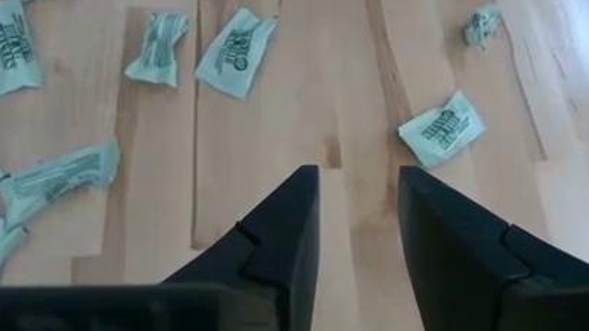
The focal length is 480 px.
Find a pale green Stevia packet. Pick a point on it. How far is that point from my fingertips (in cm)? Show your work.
Where the fingertips would meet: at (370, 191), depth ≈ 10.9 cm
Pale green Stevia packet: at (446, 128), depth ≈ 31.3 cm
Ahead = object depth - fingertip depth = 31.3 - 10.9 = 20.4 cm
Right of the fingertips ≈ 6.9 cm
Down from the fingertips ≈ -0.7 cm
Distance = √(ahead² + right² + down²) = √(20.4² + 6.9² + (-0.7)²) = 21.5 cm
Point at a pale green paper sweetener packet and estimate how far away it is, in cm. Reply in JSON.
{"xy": [15, 71], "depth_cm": 26.6}
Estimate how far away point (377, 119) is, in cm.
30.8
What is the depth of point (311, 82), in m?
0.309
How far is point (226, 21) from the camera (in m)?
0.315
